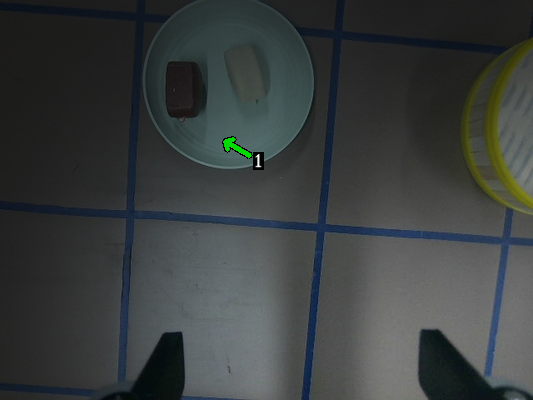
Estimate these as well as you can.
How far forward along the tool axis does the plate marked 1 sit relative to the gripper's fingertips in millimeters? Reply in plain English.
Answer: 327 mm ahead.
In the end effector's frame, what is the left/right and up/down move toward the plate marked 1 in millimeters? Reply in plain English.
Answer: 66 mm left and 98 mm up to line up with the plate marked 1.
